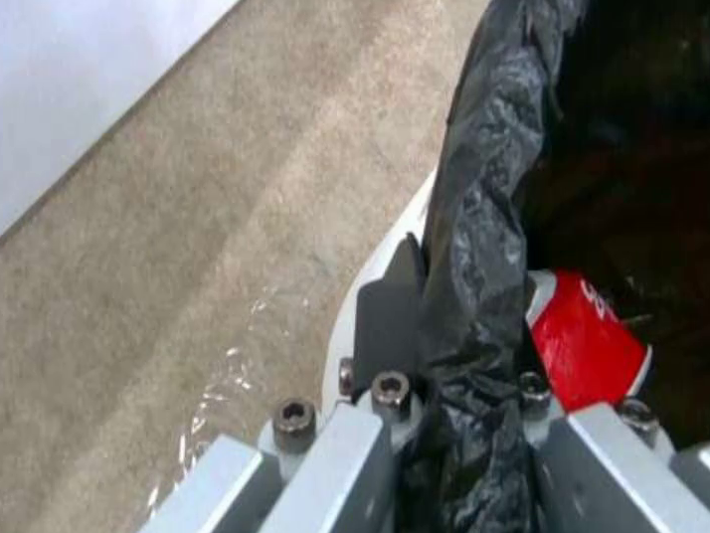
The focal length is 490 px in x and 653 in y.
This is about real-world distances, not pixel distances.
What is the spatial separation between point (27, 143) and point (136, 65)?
11.5cm

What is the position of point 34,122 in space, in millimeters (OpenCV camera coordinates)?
(-258, -87, 407)

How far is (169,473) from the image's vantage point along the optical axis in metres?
0.395

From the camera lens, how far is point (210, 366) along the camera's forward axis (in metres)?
0.432

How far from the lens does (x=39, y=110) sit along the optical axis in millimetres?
406

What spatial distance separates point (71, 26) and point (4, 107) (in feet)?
0.222

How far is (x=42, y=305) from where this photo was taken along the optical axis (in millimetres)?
417

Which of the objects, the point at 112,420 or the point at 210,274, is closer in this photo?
the point at 112,420

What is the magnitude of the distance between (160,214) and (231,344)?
119 mm

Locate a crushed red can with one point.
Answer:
(587, 345)

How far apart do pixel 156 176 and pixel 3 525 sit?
0.811 feet

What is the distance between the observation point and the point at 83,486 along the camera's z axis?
1.242 ft

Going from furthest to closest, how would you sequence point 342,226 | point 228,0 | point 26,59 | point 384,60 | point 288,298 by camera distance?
point 384,60, point 228,0, point 342,226, point 288,298, point 26,59

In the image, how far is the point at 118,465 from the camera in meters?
0.389

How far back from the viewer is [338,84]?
0.593m

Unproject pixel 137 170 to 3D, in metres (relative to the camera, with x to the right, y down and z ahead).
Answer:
(-0.209, -0.069, 0.482)

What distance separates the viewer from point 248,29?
58.4cm

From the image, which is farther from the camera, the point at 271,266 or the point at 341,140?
the point at 341,140
